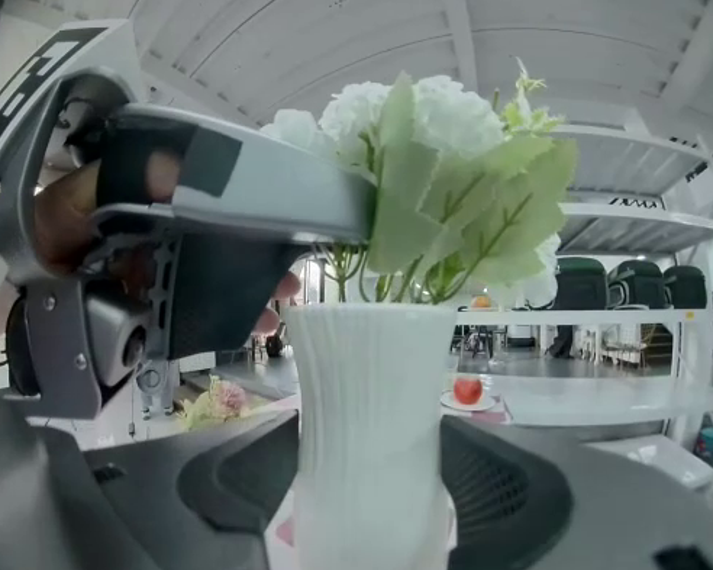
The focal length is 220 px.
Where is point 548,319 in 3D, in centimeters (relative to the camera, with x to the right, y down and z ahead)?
(68.3, 10.8, 61.1)

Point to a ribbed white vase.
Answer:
(370, 477)

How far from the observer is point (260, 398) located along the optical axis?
2.017 metres

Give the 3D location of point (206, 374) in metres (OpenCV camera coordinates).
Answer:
(-2.068, 1.168, 2.538)

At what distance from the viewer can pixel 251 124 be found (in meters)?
1.846

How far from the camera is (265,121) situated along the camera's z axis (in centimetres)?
188.2

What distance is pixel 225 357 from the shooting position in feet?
10.179

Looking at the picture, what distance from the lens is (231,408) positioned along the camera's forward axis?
0.362 m

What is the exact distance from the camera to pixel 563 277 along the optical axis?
702 millimetres

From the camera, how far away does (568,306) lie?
674 millimetres

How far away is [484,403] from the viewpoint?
48.2cm
